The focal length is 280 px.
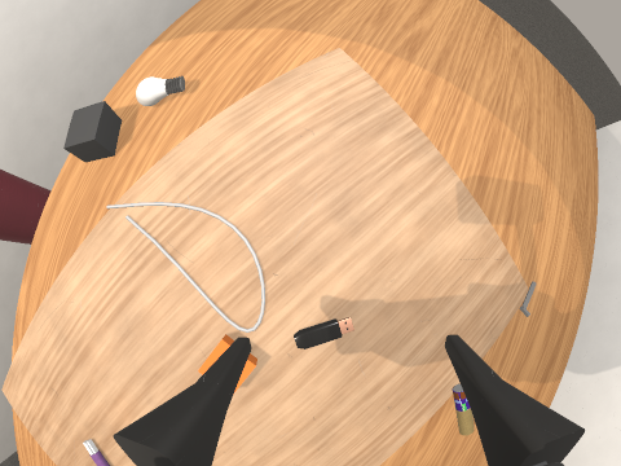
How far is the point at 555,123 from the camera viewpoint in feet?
1.04

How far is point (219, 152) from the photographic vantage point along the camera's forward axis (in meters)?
0.24

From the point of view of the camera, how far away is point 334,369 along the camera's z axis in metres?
0.22

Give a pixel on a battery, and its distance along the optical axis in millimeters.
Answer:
[463, 412], 213 millimeters

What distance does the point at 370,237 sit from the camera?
0.24 m

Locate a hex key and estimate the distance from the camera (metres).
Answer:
(527, 299), 0.253 metres

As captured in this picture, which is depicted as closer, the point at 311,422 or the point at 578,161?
the point at 311,422

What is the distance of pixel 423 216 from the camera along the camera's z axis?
0.25 metres

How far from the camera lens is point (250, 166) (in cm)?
23.9

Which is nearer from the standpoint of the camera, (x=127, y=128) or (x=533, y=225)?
(x=127, y=128)

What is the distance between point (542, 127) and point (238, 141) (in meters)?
0.44

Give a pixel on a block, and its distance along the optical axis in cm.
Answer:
[93, 132], 18.6 cm

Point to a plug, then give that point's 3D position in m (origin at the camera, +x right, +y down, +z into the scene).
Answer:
[101, 457], at (-0.242, 0.226, 0.168)

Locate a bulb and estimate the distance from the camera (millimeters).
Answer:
(158, 89), 216 millimeters

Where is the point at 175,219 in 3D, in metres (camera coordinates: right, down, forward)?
(-0.119, -0.014, 0.225)

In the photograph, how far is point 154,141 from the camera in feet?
0.76

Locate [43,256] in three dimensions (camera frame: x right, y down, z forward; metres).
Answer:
(-0.290, 0.013, 0.200)

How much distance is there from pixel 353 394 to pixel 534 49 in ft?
2.28

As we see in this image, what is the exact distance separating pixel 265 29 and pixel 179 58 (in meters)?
0.10

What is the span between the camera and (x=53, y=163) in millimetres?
379

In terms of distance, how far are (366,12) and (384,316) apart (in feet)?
1.25

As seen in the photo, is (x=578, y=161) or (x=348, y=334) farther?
(x=578, y=161)

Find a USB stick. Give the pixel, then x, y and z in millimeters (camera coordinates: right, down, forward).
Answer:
[322, 333], at (9, 82, 217)
